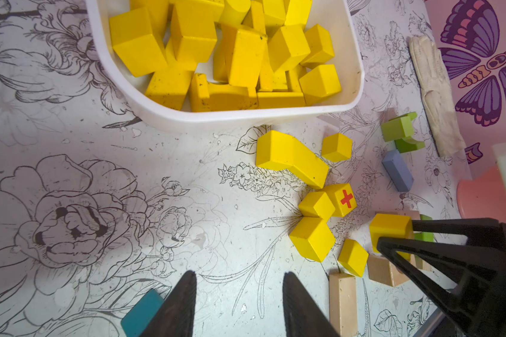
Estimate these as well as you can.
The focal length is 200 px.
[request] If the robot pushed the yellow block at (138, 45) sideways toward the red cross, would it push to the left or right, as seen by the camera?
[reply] right
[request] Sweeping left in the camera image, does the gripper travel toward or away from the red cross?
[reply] away from
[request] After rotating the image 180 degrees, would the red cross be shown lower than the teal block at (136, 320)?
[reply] yes
